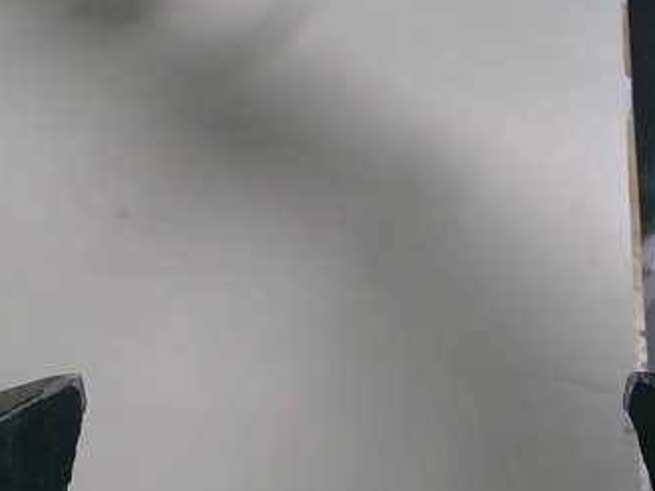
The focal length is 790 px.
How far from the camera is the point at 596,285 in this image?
0.284 m

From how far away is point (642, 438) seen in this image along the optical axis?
0.098 meters

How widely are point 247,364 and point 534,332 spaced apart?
95mm

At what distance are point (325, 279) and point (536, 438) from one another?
8.6 centimetres

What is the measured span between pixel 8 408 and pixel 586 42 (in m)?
0.472

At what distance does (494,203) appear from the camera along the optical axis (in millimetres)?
319

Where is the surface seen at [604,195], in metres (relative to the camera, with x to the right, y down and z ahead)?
(0.116, -0.020, 0.340)

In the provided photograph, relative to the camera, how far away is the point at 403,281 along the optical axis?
26.7 cm

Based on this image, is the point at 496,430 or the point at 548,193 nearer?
the point at 496,430

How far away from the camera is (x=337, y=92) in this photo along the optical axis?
15.09 inches

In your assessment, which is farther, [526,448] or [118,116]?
[118,116]

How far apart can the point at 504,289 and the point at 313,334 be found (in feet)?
0.244

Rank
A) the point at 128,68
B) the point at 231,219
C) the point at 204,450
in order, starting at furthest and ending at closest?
the point at 128,68 → the point at 231,219 → the point at 204,450

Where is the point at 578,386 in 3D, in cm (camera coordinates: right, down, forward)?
(7.5, 4.3, 23.6)

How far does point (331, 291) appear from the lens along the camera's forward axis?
0.257 m

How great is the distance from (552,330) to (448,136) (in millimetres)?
132

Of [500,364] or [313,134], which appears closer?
[500,364]

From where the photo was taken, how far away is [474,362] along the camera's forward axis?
0.782 feet

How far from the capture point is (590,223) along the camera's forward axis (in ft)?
1.047

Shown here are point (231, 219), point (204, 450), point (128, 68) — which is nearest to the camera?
point (204, 450)

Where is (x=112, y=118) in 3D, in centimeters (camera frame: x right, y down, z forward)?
(-9.0, -5.3, 33.2)

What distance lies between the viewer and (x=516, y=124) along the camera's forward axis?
384 millimetres

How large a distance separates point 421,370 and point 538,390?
35mm
